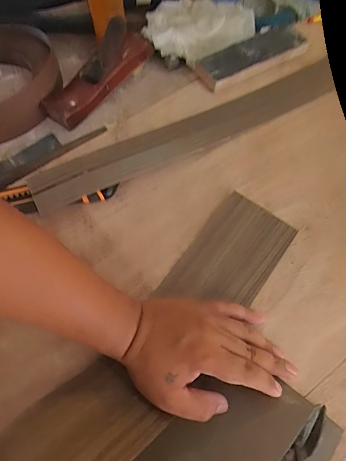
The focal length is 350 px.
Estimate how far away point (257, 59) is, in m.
0.519
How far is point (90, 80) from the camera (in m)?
0.469
